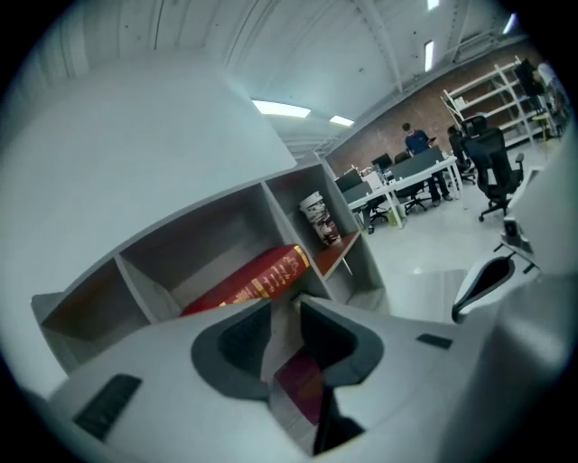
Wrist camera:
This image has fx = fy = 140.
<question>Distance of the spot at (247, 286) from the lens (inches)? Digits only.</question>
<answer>7.6</answer>
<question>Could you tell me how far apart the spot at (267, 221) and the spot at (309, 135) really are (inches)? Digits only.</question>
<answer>157.6</answer>
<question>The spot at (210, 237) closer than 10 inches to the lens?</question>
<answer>No.</answer>
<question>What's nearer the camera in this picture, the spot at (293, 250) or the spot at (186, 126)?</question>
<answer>spot at (293, 250)</answer>
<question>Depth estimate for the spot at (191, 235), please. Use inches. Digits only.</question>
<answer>11.6</answer>
